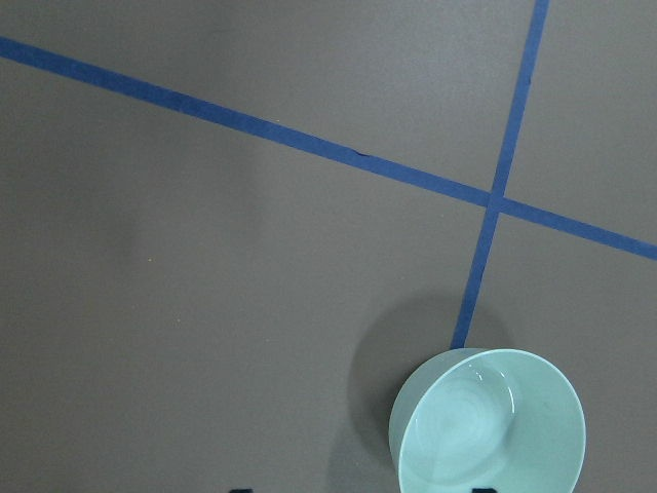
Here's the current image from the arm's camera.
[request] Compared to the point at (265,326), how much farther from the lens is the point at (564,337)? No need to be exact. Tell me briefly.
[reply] It's 5 cm farther away.
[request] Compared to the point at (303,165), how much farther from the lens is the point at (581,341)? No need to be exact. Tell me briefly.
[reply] It's 5 cm farther away.
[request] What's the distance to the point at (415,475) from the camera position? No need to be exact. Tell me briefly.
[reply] Estimated at 30 cm.
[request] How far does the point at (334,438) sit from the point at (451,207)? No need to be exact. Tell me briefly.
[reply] Just about 16 cm.
